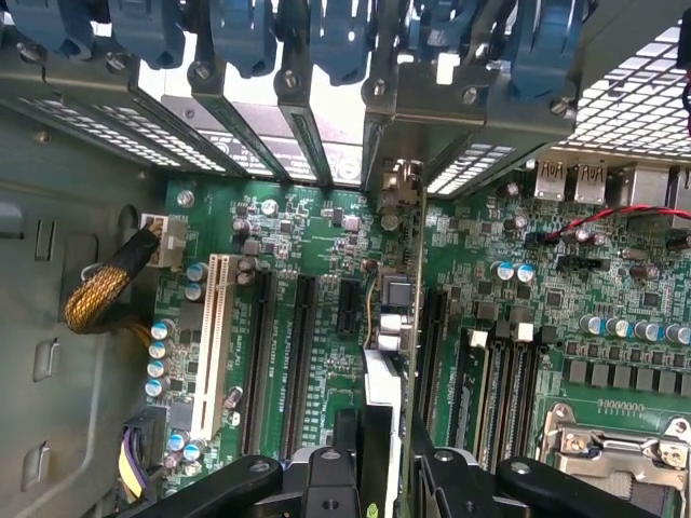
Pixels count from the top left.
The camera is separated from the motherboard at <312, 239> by 8.1 in.
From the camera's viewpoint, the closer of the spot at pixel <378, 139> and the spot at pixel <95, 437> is the spot at pixel <378, 139>.
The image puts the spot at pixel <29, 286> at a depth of 5.5 in.
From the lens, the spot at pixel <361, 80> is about 3.6 in away.
